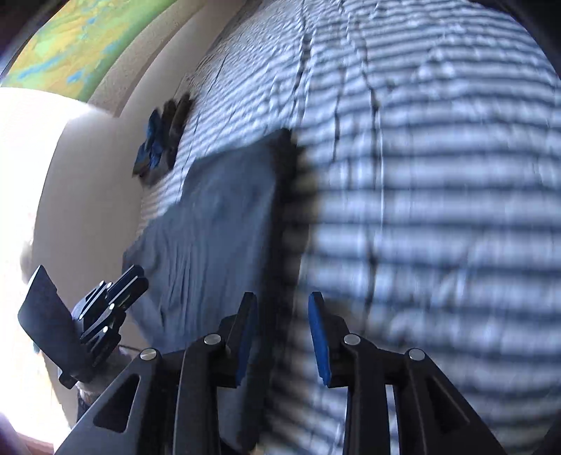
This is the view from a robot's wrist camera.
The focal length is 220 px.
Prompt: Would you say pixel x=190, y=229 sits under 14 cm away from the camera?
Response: No.

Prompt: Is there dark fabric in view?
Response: Yes, there is.

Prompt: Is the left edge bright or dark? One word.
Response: Bright

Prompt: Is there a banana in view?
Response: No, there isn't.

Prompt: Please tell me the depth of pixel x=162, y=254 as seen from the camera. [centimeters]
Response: 30 cm.

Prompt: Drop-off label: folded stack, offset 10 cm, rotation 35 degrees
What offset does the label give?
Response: 10 cm

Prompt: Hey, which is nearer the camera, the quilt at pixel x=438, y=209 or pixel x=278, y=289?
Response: The quilt at pixel x=438, y=209.

